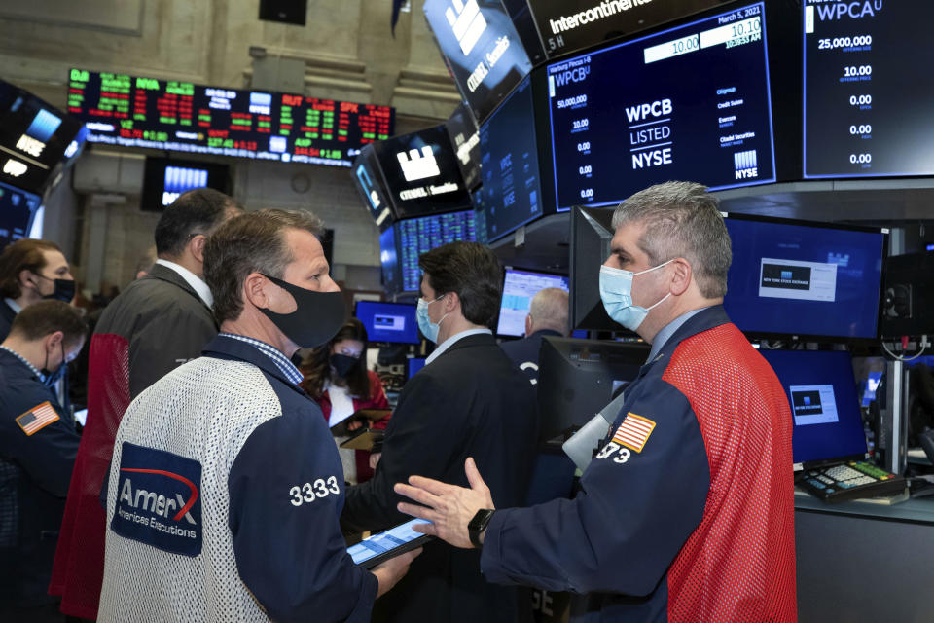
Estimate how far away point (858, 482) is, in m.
2.625
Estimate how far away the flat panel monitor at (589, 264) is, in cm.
244.9
